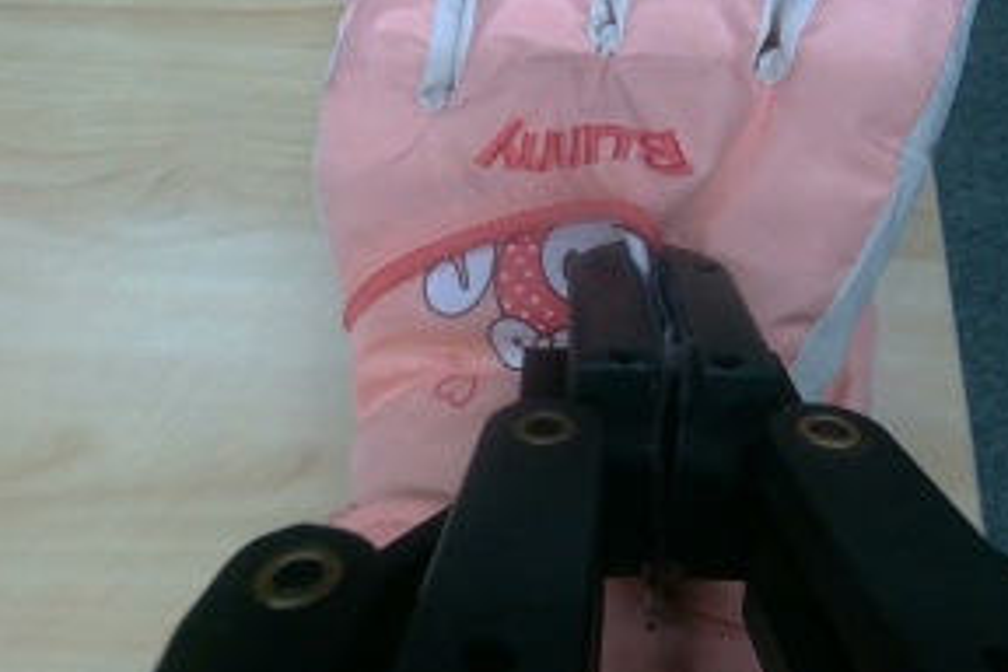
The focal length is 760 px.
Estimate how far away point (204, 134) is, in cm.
18.7
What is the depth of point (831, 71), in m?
0.13
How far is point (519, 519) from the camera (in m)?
0.06
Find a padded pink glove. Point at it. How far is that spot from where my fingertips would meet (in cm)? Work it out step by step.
Where the fingertips would meet: pixel (625, 334), depth ≈ 11.2 cm
Padded pink glove: pixel (596, 92), depth ≈ 13.4 cm
Forward = object depth - fingertip depth = 13.4 - 11.2 = 2.2 cm
Right of the fingertips ≈ -0.3 cm
Down from the fingertips ≈ -4.1 cm
Total distance = √(forward² + right² + down²) = √(2.2² + (-0.3)² + (-4.1)²) = 4.7 cm
